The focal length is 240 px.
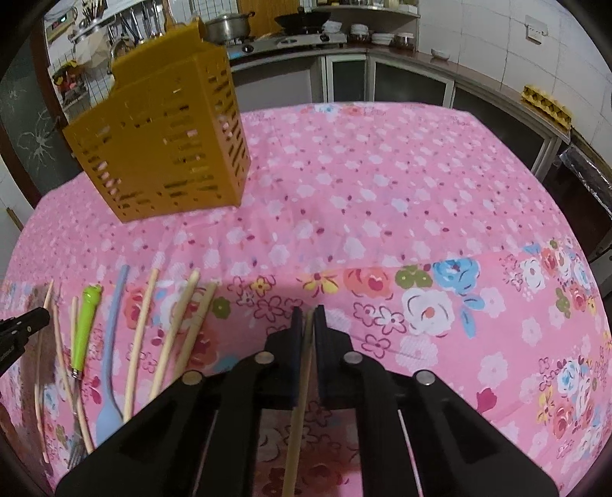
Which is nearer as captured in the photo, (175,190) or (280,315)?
(280,315)

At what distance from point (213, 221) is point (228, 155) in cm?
5.7

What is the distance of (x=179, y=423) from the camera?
45mm

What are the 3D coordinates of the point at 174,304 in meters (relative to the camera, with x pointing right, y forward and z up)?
(-0.093, 0.145, -0.038)

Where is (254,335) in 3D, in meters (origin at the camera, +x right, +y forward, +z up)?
(-0.031, 0.132, -0.051)

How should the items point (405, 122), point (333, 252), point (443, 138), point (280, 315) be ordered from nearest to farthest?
point (280, 315)
point (333, 252)
point (443, 138)
point (405, 122)

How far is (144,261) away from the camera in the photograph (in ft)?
0.55

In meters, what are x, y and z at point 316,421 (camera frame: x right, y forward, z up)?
(0.005, 0.102, -0.091)

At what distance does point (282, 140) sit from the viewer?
25.3 centimetres

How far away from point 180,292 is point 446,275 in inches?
7.45

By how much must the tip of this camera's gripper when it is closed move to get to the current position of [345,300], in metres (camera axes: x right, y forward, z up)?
(0.022, 0.011, 0.007)

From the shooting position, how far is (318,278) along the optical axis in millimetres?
150

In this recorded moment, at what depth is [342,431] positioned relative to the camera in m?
0.10

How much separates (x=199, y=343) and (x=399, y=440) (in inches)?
5.01

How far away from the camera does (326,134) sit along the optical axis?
0.26 meters

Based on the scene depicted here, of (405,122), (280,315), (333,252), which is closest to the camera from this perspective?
(280,315)

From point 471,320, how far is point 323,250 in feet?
0.37

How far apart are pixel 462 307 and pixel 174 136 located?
234mm

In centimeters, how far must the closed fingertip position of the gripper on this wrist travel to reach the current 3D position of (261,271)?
4.7

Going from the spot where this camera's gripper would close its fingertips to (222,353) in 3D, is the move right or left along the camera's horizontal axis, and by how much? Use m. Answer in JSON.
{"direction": "left", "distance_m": 0.052}

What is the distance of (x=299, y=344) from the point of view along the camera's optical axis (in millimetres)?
92

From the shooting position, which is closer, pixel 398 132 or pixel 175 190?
pixel 175 190

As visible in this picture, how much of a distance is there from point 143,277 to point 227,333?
0.307 feet

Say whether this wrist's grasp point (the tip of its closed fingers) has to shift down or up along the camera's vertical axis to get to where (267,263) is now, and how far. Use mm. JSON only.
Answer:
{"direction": "up", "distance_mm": 28}

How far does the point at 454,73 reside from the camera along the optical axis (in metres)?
0.63

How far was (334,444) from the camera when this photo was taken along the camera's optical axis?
0.09m

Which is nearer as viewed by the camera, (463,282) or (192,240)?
(463,282)
